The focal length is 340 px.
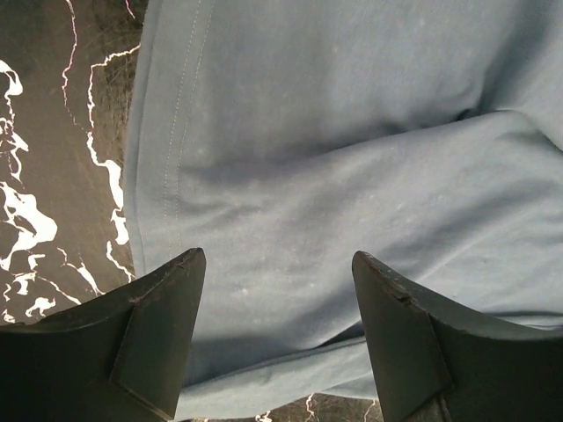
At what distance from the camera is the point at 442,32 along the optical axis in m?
0.169

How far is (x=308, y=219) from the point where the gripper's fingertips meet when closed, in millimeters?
64

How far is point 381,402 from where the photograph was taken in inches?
4.29

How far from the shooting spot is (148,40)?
0.161m

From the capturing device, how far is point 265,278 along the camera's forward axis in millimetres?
225

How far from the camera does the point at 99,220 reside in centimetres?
19.9

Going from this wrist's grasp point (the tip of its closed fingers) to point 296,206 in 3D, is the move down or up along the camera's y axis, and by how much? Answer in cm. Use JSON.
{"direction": "up", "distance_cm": 2.4}

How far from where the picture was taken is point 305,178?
0.647ft

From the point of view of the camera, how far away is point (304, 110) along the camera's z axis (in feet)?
0.593

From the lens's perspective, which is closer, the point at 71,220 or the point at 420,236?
the point at 71,220

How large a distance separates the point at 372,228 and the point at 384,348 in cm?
11.7

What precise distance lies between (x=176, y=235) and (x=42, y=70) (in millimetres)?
106

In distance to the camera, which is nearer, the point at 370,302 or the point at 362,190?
the point at 370,302

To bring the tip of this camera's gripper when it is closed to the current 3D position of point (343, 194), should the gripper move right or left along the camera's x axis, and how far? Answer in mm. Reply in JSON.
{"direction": "right", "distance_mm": 38}

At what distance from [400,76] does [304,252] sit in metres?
0.115

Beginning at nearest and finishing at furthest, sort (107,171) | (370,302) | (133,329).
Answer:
(133,329)
(370,302)
(107,171)

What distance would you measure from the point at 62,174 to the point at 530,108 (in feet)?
0.855

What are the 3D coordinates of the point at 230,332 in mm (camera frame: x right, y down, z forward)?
(-37, 84, 244)

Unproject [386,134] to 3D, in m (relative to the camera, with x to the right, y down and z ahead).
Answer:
(0.058, -0.045, 0.190)

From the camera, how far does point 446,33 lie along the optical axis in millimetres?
170

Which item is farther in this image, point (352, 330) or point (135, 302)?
point (352, 330)

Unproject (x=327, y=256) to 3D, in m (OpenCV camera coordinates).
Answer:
(0.029, 0.027, 0.222)

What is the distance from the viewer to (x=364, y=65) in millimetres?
173

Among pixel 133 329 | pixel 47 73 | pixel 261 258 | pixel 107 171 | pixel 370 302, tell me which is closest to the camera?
pixel 133 329

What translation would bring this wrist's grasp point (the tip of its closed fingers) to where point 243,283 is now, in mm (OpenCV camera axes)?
(-24, 26, 77)

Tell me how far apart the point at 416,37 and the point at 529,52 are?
6.1 centimetres

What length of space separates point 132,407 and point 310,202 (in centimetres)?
14.4
